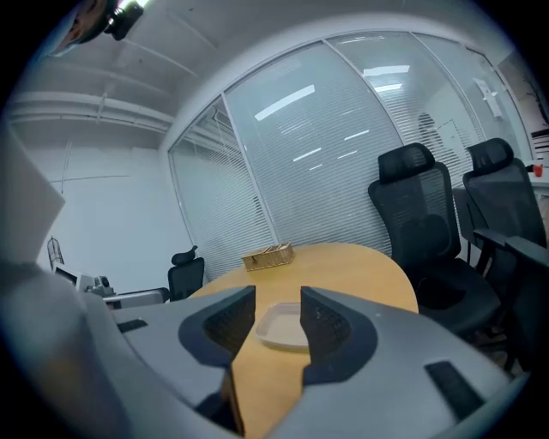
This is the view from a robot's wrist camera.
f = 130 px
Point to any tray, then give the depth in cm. (281, 326), 27.4cm
